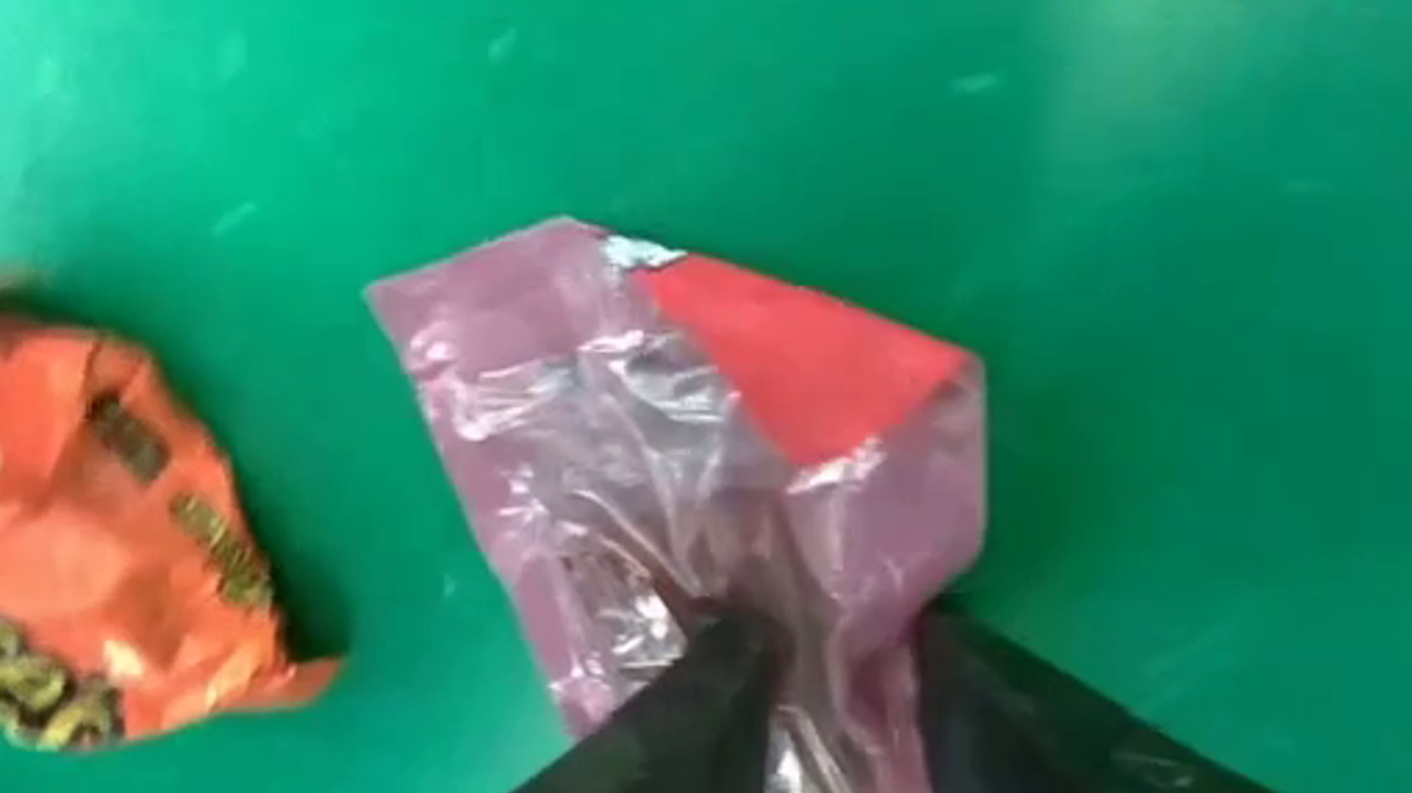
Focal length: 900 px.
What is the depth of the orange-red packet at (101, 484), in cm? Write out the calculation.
Real size: about 5.0 cm
Opposite edges: (101, 334), (101, 744)
Apparent size = 744 - 334 = 410 px
Depth = focal length * real size / apparent size = 900 * 5.0 / 410 = 11.0 cm
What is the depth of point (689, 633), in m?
0.104
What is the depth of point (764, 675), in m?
0.091
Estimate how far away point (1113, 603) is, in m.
0.110
